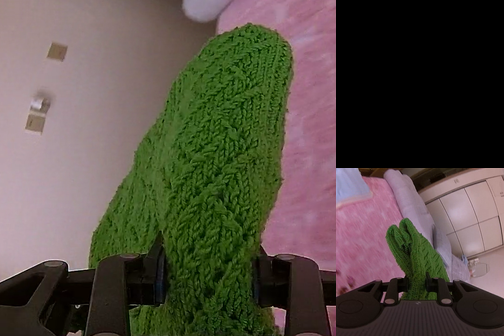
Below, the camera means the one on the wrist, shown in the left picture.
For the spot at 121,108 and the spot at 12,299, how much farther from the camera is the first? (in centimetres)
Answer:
150.6 centimetres
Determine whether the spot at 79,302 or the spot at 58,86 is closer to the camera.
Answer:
the spot at 79,302
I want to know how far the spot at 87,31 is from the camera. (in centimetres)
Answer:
151.9 centimetres
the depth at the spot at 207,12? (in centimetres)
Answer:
96.8 centimetres
